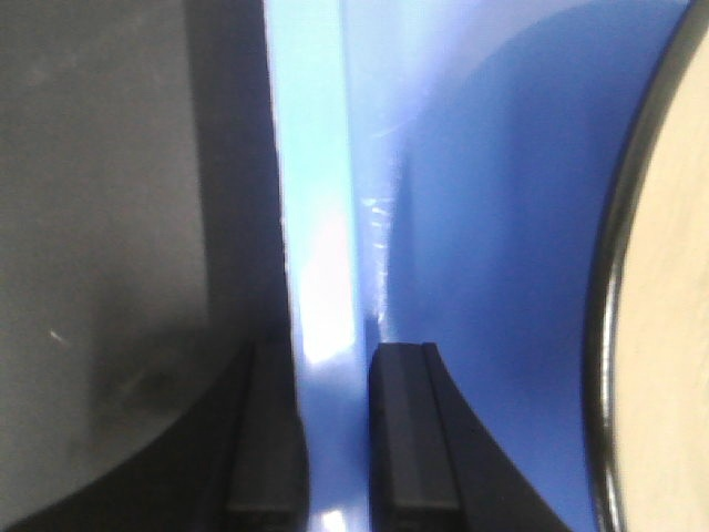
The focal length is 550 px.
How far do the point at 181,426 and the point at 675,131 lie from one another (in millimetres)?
94

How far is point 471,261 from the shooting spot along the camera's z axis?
139mm

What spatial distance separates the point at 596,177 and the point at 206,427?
4.77 inches

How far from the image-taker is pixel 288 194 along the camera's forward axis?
0.100 metres

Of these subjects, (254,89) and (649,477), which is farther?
(254,89)

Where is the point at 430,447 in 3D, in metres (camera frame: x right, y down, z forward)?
(0.013, 0.029, 0.080)

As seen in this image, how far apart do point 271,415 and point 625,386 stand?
0.214ft

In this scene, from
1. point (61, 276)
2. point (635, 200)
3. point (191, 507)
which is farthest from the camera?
point (61, 276)

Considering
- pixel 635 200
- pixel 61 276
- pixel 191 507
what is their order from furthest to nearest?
pixel 61 276 → pixel 635 200 → pixel 191 507

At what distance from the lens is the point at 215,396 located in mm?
90

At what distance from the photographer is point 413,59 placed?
13.5 cm

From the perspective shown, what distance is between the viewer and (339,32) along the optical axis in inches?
3.93

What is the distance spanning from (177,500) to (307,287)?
1.70 inches

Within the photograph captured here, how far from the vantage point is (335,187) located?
3.94 inches

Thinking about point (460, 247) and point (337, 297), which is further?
point (460, 247)

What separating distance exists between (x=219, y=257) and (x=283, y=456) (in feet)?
0.244

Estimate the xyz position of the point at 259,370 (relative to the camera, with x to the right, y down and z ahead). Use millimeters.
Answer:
(-15, 23, 98)

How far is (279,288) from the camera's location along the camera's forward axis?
14.7 cm

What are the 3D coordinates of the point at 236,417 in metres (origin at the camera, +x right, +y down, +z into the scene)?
(-0.016, 0.027, 0.085)

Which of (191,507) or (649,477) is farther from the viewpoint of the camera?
(649,477)

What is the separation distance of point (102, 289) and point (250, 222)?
0.133 feet

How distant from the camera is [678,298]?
11.1 centimetres

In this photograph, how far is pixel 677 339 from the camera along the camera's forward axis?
0.114 metres
